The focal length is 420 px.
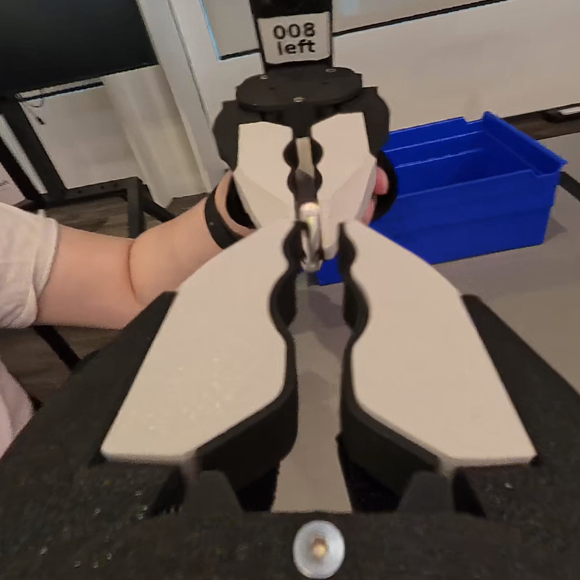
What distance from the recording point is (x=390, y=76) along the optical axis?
8.478ft

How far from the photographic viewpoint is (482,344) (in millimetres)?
80

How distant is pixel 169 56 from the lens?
2.34 m

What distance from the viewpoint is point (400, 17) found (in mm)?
2450

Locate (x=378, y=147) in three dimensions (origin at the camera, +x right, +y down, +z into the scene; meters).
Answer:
(0.041, -0.066, 0.185)

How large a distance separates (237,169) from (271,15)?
0.10 m

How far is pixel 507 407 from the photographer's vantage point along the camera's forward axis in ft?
0.23

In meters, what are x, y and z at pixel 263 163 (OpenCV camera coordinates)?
(-0.011, -0.058, 0.187)

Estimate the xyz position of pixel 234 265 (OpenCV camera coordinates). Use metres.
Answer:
(-0.013, -0.007, 0.104)

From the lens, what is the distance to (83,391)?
7.6 centimetres

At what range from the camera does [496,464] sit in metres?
0.06

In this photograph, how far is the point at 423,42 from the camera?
2.46m

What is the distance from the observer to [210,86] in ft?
8.79
